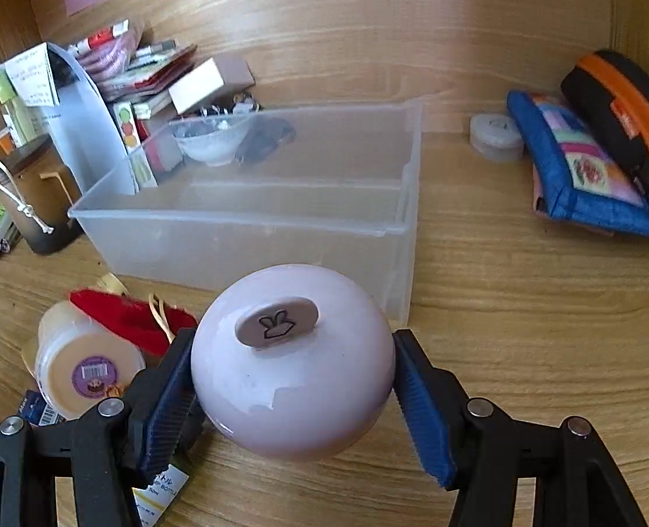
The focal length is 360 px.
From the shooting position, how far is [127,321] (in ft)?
0.56

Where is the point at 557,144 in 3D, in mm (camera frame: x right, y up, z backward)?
(190, 92, -233)

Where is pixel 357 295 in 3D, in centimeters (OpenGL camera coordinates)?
(0.9, -0.9, -10.1)

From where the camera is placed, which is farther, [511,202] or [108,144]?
[108,144]

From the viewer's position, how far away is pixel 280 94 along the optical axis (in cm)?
40.0

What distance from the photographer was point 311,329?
0.293ft

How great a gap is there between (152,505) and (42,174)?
12.52 inches

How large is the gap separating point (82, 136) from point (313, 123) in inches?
11.48

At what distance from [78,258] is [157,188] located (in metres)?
0.11

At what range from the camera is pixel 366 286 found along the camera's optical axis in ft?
0.67

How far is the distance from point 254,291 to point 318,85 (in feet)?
1.17

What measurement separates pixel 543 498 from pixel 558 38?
0.41m

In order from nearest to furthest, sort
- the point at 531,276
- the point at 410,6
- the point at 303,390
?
the point at 303,390
the point at 531,276
the point at 410,6

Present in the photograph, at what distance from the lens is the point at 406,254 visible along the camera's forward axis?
0.571 feet

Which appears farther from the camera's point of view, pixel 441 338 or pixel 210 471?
pixel 441 338

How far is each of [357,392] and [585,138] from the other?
11.32 inches

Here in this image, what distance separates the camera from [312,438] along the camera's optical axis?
0.275 ft

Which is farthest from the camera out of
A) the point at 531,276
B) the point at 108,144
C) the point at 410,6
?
the point at 108,144

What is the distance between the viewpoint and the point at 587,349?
179mm

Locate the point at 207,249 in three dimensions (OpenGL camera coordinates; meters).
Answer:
(-0.072, 0.008, -0.214)

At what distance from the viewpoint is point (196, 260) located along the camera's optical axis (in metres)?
0.23

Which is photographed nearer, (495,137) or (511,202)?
(511,202)

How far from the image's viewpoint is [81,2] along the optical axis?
0.32m
